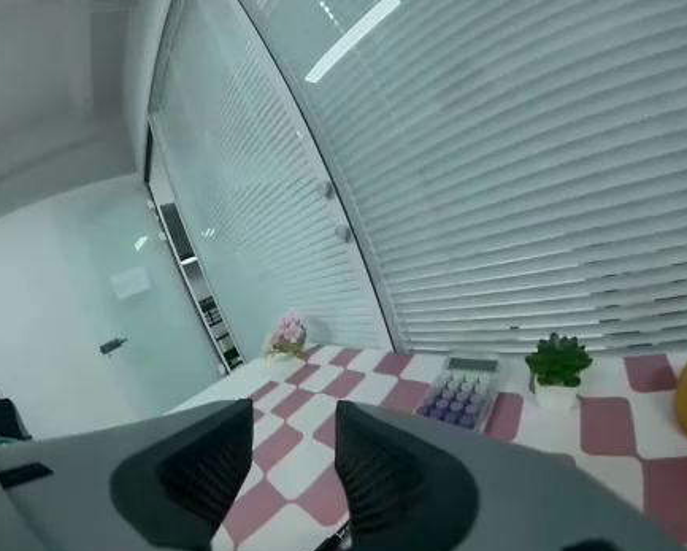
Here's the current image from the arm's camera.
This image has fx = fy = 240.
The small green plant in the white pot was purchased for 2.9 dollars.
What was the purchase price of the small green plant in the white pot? The small green plant in the white pot was purchased for 2.9 dollars.
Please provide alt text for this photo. A robot gripper is positioned over a checkered tabletop holding a calculator, a small potted plant and pink flowers, with window blinds behind.
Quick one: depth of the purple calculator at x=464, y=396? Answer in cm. 28.0 centimetres
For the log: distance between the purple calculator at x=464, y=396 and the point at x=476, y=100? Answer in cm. 39.6 centimetres
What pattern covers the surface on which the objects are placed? The objects rest on a surface with a pink and white checkered pattern.
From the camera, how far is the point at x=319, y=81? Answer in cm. 41.4 centimetres
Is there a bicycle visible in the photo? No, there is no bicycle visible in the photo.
